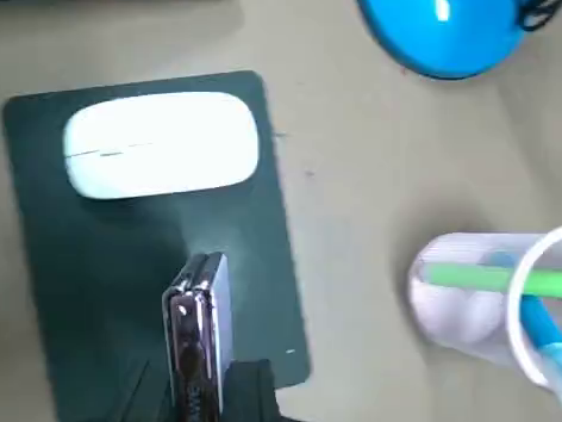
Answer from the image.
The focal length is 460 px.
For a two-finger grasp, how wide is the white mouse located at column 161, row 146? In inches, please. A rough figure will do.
2 in.

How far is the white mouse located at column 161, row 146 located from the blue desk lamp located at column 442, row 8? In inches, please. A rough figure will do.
9 in.

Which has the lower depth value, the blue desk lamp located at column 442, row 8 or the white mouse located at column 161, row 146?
The white mouse.

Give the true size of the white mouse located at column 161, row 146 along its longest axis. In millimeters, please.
113 mm.

